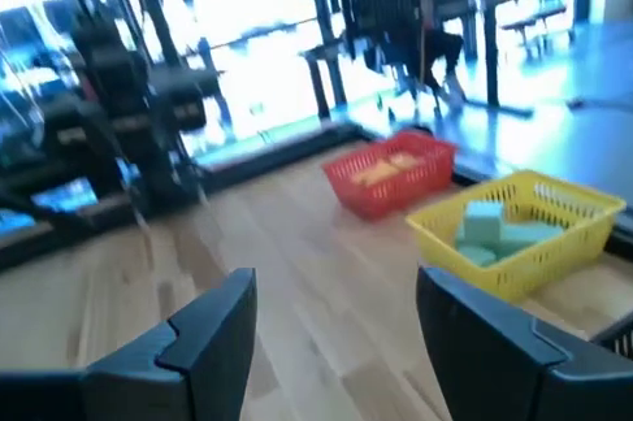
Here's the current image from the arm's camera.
Prompt: What's the left-right separation from the fingertips to the yellow bin seen at (541, 198)?
Response: 234 mm to the right, roughly.

Prompt: How far does the arm still need to advance before the fingertips are even with the yellow bin seen at (541, 198)?
Response: The yellow bin seen at (541, 198): 313 mm.

